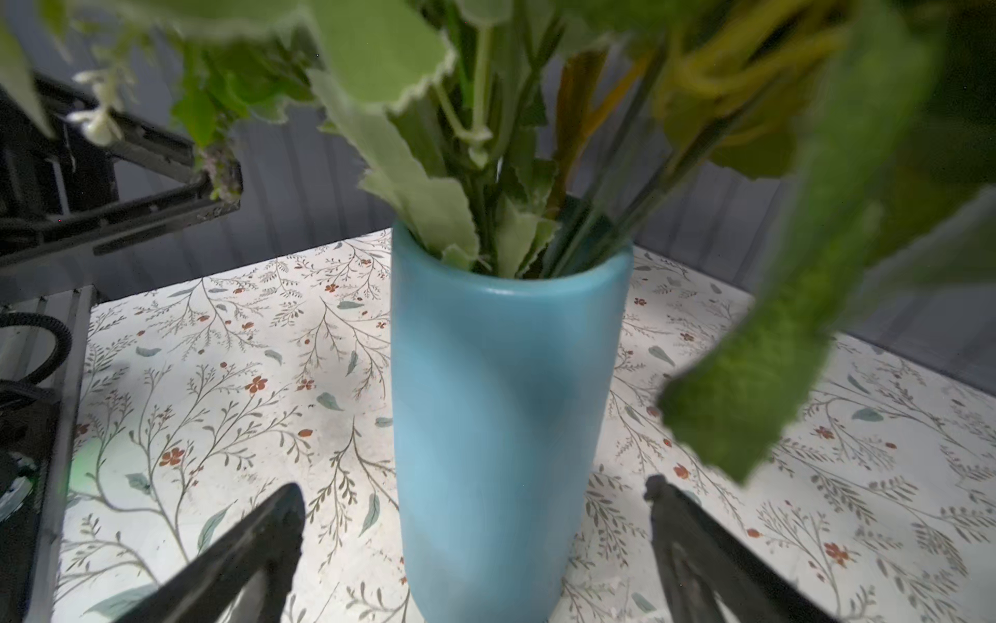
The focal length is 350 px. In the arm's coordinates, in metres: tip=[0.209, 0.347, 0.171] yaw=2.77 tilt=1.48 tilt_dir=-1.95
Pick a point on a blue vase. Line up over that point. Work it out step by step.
Blue vase: pixel (503, 349)
Where the gripper would land: below the image
Error right in the image ≈ 0.004 m
Error up in the image ≈ 0.014 m
Image right, in the arm's axes = (cos(yaw), sin(yaw)) = (cos(2.77), sin(2.77)) = (-0.932, 0.363)
Image up, in the arm's axes = (-sin(yaw), cos(yaw)) = (-0.363, -0.932)
Move = error right * image right + error up * image up = 0.004 * (-0.932, 0.363) + 0.014 * (-0.363, -0.932) = (-0.009, -0.012) m
New position = tip + move = (0.209, 0.347) + (-0.009, -0.012) = (0.200, 0.335) m
Length of the move = sqrt((-0.009)^2 + (-0.012)^2) = 0.015 m
Lined up before moving (within 0.02 m)? 0.015 < 0.02, so yes
